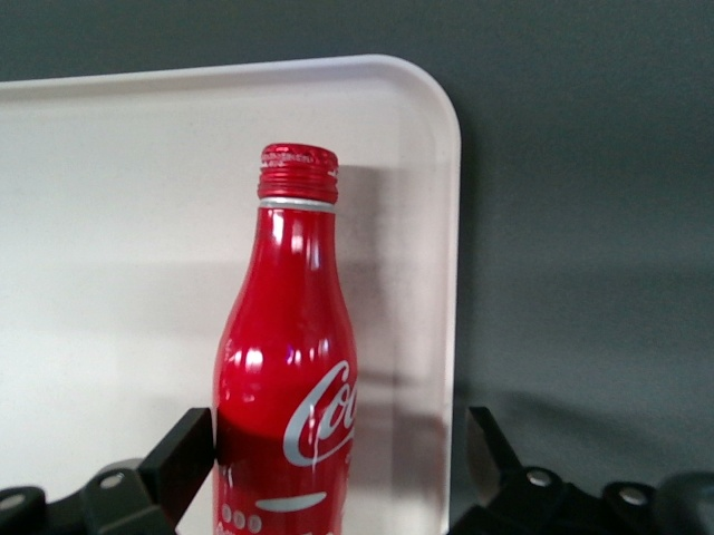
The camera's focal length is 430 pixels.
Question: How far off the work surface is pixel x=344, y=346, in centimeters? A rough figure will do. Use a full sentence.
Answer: Measured up from the work surface, pixel x=344, y=346 is at 4 centimetres.

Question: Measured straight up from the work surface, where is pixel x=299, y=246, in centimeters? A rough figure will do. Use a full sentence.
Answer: Relative to the work surface, the height of pixel x=299, y=246 is 5 centimetres.

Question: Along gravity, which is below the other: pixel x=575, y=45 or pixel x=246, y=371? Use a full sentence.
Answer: Of pixel x=575, y=45 and pixel x=246, y=371, pixel x=575, y=45 is lower.

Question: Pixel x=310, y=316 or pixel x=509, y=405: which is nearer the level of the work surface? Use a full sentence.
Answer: Of pixel x=310, y=316 and pixel x=509, y=405, pixel x=509, y=405 is lower.

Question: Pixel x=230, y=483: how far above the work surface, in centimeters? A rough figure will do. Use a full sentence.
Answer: Pixel x=230, y=483 is 6 centimetres above the work surface.

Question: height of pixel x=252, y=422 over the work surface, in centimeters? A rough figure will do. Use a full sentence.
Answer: Measured up from the work surface, pixel x=252, y=422 is at 6 centimetres.

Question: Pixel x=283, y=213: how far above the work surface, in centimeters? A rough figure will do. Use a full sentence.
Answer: Measured up from the work surface, pixel x=283, y=213 is at 5 centimetres.

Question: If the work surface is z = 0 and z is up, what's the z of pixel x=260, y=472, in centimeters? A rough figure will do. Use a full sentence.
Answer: Pixel x=260, y=472 is 6 centimetres above the work surface.

